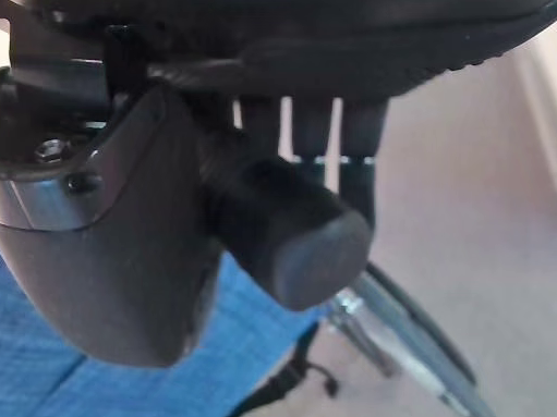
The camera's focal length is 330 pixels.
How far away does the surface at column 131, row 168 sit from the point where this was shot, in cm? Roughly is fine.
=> 6
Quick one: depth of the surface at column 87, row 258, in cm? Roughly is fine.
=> 6
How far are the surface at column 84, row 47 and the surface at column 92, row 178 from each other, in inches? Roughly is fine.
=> 1
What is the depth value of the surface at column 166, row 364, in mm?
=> 85
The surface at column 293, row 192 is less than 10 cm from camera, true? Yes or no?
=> yes
